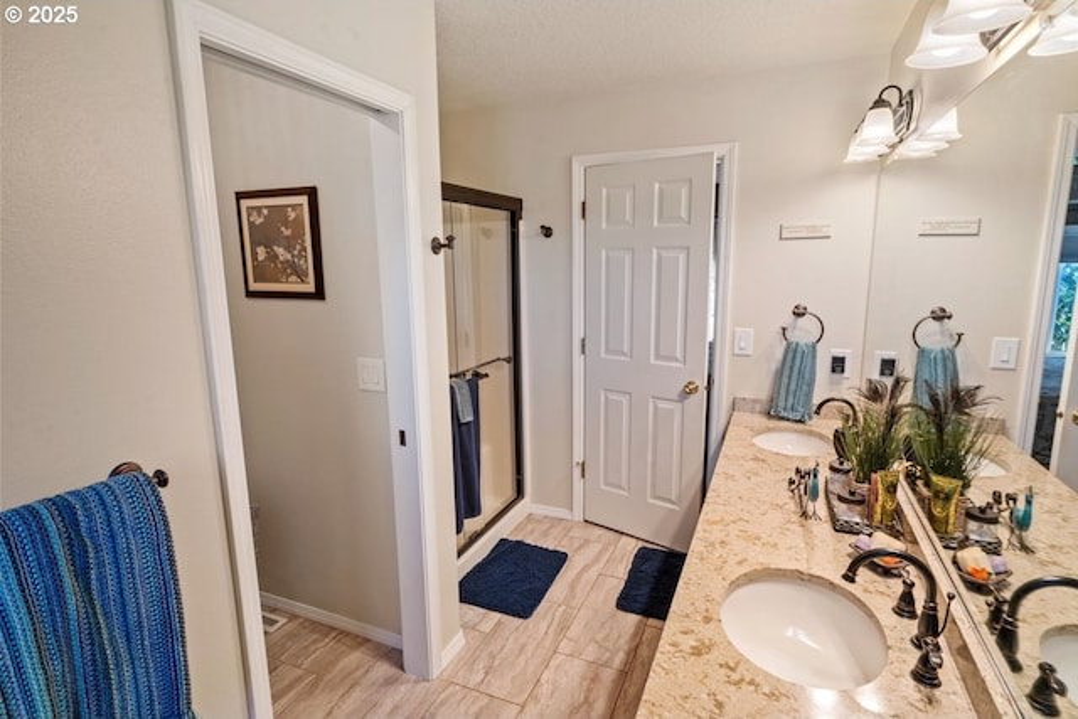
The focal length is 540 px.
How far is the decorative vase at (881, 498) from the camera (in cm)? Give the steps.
Edges: (886, 469), (880, 527)
Real size ≈ 16.3 cm
Size in pixels = √((886 - 880)² + (527 - 469)²) = 58 px
Depth = focal length × real size / size in pixels = 540 × 16.3 / 58 = 151.8 cm
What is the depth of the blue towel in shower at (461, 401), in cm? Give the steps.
Edges: (458, 378), (466, 423)
Real size ≈ 22.1 cm
Size in pixels = √((466 - 458)² + (423 - 378)²) = 46 px
Depth = focal length × real size / size in pixels = 540 × 22.1 / 46 = 259.4 cm
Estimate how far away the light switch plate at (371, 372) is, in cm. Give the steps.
Edges: (371, 357), (371, 391)
Real size ≈ 12.9 cm
Size in pixels = 391 - 357 = 34 px
Depth = focal length × real size / size in pixels = 540 × 12.9 / 34 = 204.9 cm
